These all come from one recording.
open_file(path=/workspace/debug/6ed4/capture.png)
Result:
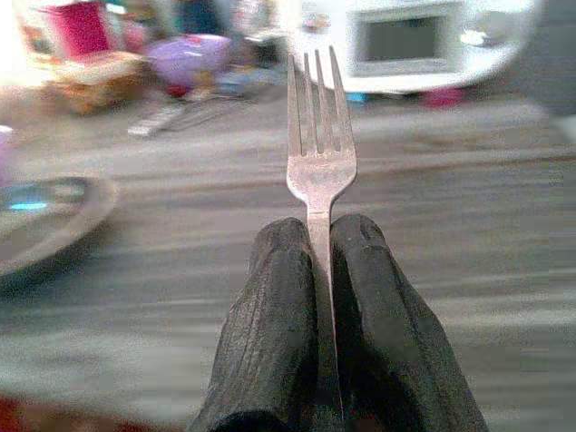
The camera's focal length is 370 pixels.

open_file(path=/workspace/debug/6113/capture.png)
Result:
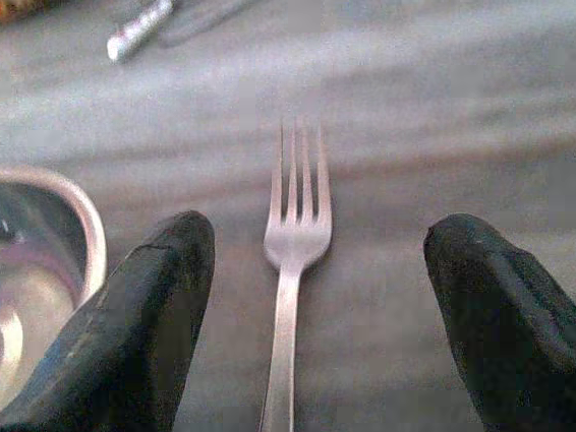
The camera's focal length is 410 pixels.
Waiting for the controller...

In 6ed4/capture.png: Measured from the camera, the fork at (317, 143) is 12.4 centimetres away.
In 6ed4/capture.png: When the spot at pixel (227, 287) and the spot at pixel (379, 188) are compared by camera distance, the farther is the spot at pixel (379, 188).
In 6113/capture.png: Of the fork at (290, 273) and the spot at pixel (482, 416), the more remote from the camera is the fork at (290, 273).
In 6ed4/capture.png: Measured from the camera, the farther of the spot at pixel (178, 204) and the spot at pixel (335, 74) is the spot at pixel (178, 204).
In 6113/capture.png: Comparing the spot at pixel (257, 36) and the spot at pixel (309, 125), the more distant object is the spot at pixel (257, 36).
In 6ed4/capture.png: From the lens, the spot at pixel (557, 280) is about 18.8 centimetres away.
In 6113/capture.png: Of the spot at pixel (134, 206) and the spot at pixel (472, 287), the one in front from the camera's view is the spot at pixel (472, 287).
